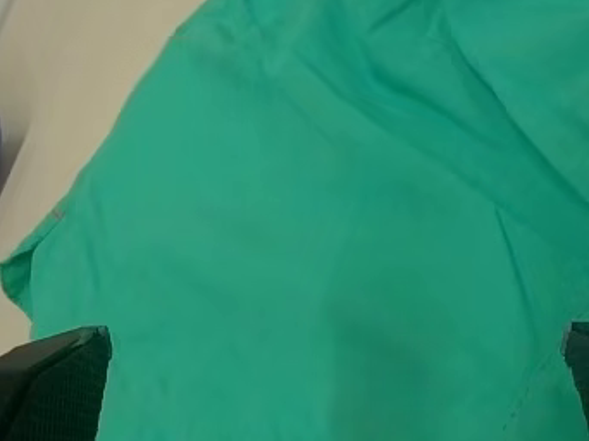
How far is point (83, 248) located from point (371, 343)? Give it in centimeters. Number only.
17.3
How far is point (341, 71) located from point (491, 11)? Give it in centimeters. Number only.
5.2
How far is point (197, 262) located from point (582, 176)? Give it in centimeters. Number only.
12.7
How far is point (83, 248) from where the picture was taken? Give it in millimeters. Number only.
291
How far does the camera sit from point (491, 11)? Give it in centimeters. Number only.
16.9
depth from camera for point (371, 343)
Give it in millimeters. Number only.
157
